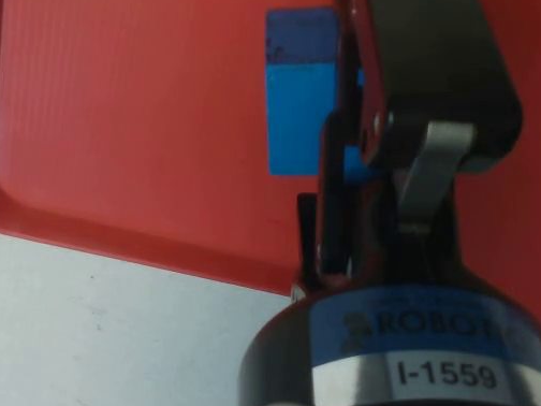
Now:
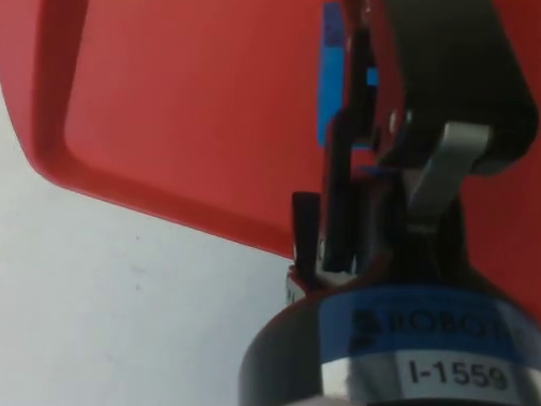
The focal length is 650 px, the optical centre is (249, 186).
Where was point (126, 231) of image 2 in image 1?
[78, 274]
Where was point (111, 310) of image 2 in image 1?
[73, 360]
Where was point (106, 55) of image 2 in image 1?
[30, 81]
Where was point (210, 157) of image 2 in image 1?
[163, 188]
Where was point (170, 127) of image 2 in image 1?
[113, 157]
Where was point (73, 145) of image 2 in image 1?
[6, 184]
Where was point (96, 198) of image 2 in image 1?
[38, 241]
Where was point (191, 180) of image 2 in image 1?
[145, 215]
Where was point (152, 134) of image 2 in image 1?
[95, 167]
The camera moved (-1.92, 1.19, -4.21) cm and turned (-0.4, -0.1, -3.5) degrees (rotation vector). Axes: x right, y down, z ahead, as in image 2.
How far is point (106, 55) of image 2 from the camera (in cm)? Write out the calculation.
Match in image 1: (30, 81)
Lens distortion: small
Without the rotation = (30, 81) rotated by (0.4, 0.1, 3.5) degrees = (38, 63)
Disparity in x = 38 − 106 = -68 px
Pixels from centre = 38 − 249 = -211 px
Depth = (focal length × move right − pixels from centre × move ahead) / disparity = (650 × (-1.92) − (-211) × (-4.21)) / (-68) = (-1248 − 888.31) / (-68) = -2136.31 / (-68) = 31.4 cm
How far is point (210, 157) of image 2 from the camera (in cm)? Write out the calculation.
Match in image 1: (163, 188)
Lens distortion: small
Without the rotation = (163, 188) rotated by (0.4, 0.1, 3.5) degrees = (164, 178)
Disparity in x = 164 − 210 = -46 px
Pixels from centre = 164 − 249 = -85 px
Depth = (focal length × move right − pixels from centre × move ahead) / disparity = (650 × (-1.92) − (-85) × (-4.21)) / (-46) = (-1248 − 357.85) / (-46) = -1605.85 / (-46) = 34.9 cm
